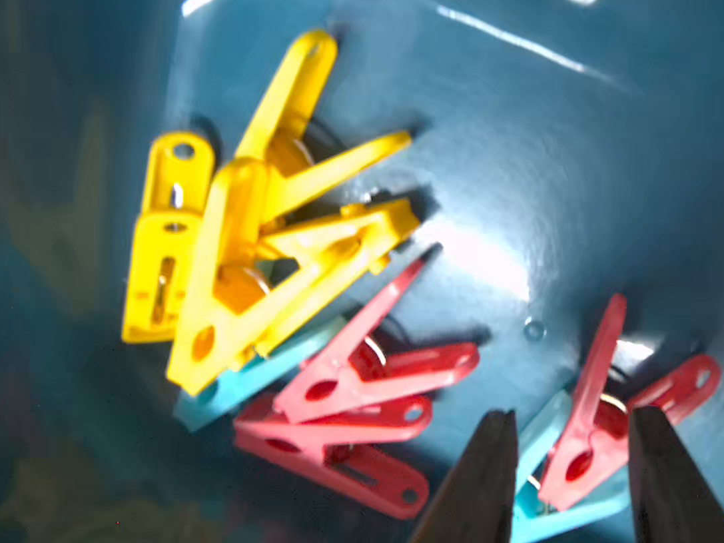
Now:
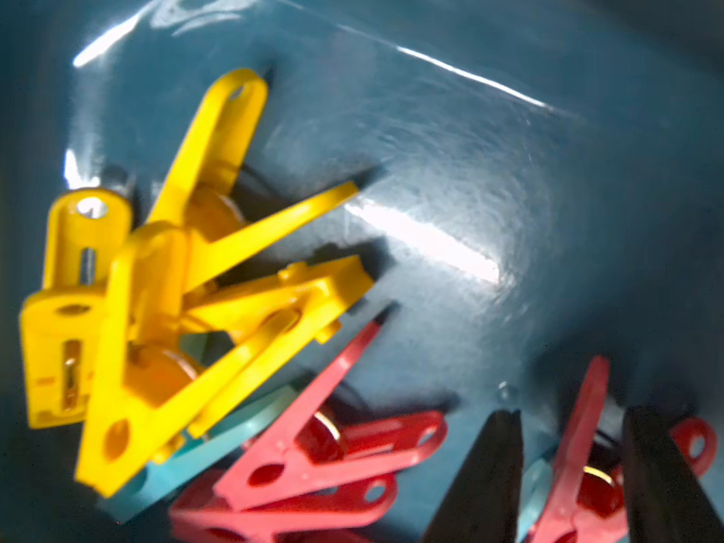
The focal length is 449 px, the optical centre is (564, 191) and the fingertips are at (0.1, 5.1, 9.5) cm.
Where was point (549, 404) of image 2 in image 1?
[570, 340]
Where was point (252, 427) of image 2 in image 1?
[308, 349]
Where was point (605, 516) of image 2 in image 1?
[618, 437]
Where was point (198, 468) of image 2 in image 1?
[259, 385]
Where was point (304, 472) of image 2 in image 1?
[354, 388]
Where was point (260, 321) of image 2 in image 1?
[324, 249]
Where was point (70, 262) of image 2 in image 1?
[162, 196]
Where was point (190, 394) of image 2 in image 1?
[264, 307]
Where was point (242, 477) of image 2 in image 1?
[299, 392]
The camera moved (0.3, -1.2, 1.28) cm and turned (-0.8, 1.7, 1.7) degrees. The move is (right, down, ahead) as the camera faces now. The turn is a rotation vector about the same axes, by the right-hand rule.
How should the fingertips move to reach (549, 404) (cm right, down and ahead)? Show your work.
In image 1: (570, 340)
Lens distortion: small
Without the rotation = (570, 340) rotated by (0.8, -1.7, -1.7) degrees = (561, 333)
Disparity in y = 333 − 404 = -71 px
Pixels from centre = 333 − 191 = 142 px
Depth = (focal length × move down − pixels from centre × move ahead) ÷ disparity = (449 × (-1.2) − 142 × 1.28) ÷ (-71) = (-538.8 − 181.76) ÷ (-71) = -720.56 ÷ (-71) = 10.1 cm
Right of the camera ≈ -0.4 cm
Down from the camera ≈ 4.5 cm
From the fingertips = (right, down, depth) − fingertips = (-0.4, 4.5, 10.1) − (0.1, 5.1, 9.5) = (-0.5, -0.6, 0.6) cm
Between the fingers? maybe
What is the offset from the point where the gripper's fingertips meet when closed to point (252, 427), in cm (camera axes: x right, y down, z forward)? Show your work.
In image 1: (308, 349)
Lens distortion: small
Without the rotation = (308, 349) rotated by (0.8, -1.7, -1.7) degrees = (296, 352)
Disparity in y = 352 − 427 = -75 px
Pixels from centre = 352 − 191 = 161 px
Depth = (focal length × move down − pixels from centre × move ahead) ÷ disparity = (449 × (-1.2) − 161 × 1.28) ÷ (-75) = (-538.8 − 206.08) ÷ (-75) = -744.88 ÷ (-75) = 9.9 cm
Right of the camera ≈ -6.9 cm
Down from the camera ≈ 4.9 cm
From the fingertips = (right, down, depth) − fingertips = (-6.9, 4.9, 9.9) − (0.1, 5.1, 9.5) = (-7.0, -0.2, 0.4) cm
Between the fingers? no
